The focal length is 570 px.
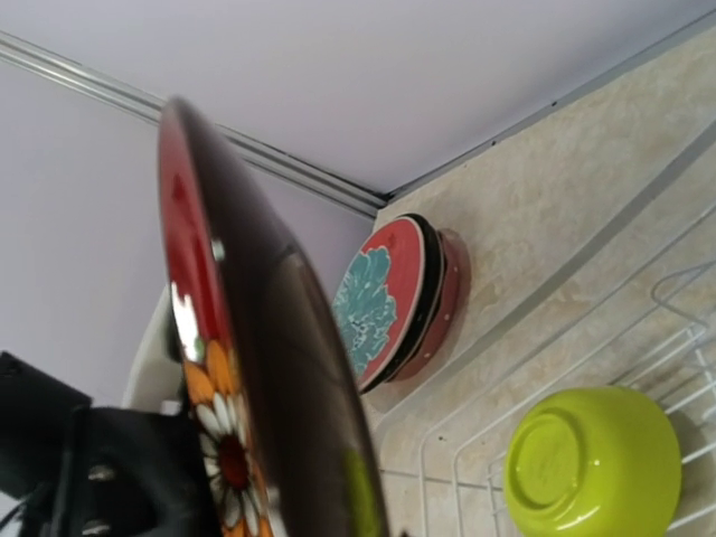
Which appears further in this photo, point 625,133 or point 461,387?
point 461,387

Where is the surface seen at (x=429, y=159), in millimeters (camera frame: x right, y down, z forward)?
(107, -153, 785)

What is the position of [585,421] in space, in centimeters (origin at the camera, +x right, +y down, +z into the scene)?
(12.5, 8.1, 28.7)

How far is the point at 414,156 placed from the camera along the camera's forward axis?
78.4 cm

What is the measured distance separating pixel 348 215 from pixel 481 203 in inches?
13.83

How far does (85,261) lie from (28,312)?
0.341ft

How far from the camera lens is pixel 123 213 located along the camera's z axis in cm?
77.4

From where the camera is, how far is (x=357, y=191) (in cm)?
91.7

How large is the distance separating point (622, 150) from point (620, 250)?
0.092 meters

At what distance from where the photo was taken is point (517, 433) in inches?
12.88

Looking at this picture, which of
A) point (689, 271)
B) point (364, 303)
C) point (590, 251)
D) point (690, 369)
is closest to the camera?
point (690, 369)

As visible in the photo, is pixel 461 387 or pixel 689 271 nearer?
pixel 689 271

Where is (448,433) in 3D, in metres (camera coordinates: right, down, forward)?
(0.089, 0.154, 0.519)

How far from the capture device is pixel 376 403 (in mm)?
668

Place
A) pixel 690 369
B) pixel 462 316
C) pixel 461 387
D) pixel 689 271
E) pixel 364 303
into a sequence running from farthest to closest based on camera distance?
pixel 364 303 → pixel 462 316 → pixel 461 387 → pixel 689 271 → pixel 690 369

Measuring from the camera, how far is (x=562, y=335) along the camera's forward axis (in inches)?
17.00

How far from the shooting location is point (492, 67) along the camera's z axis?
569mm

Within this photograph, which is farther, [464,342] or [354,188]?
[354,188]

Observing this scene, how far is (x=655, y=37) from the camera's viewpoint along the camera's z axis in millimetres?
455

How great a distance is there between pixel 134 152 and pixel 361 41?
1.299ft

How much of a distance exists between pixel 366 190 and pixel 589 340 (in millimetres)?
570

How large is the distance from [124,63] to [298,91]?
0.824ft

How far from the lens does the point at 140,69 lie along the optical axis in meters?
0.733
